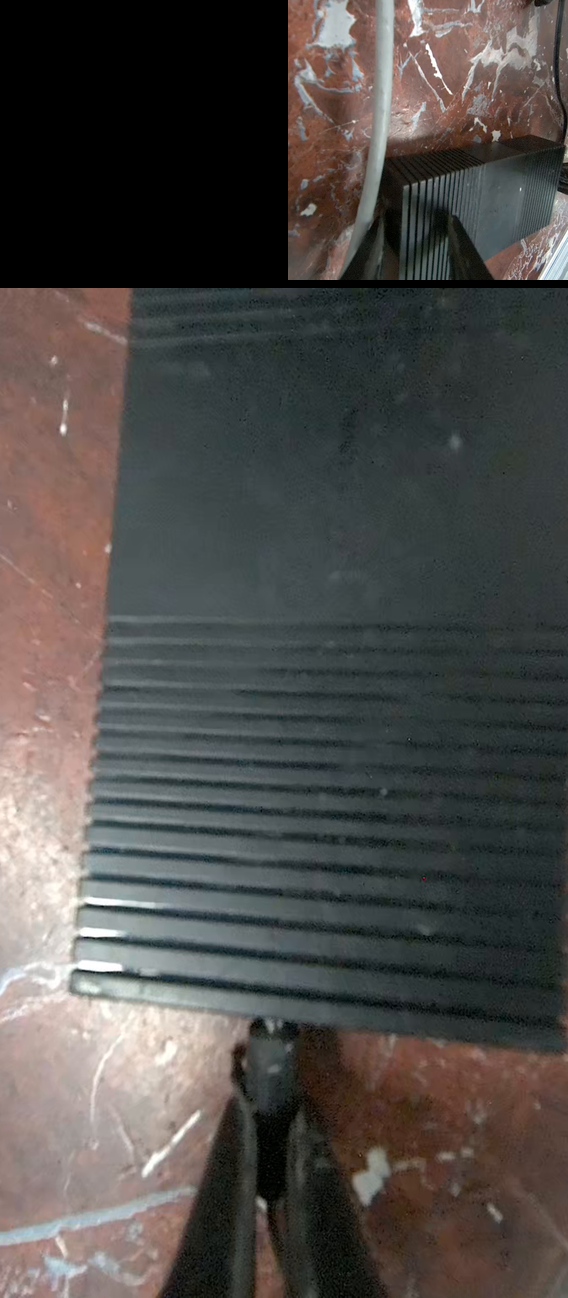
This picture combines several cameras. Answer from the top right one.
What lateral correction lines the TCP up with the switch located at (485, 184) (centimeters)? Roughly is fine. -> Right by 4 centimeters
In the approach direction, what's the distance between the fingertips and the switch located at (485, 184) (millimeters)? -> 16 millimeters
